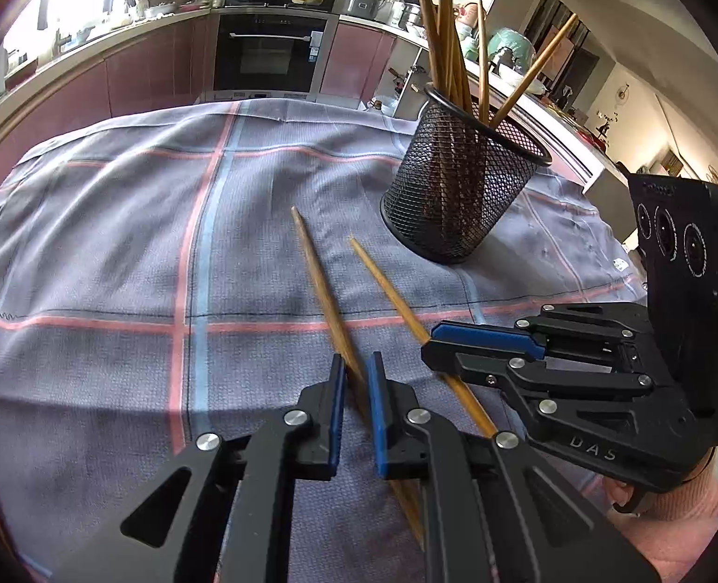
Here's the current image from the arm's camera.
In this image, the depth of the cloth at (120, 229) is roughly 5 in.
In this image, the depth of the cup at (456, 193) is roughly 6 in.
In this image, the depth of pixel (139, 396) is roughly 4 in.
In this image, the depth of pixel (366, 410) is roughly 5 in.
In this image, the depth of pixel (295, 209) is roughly 7 in.
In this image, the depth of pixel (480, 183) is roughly 5 in.
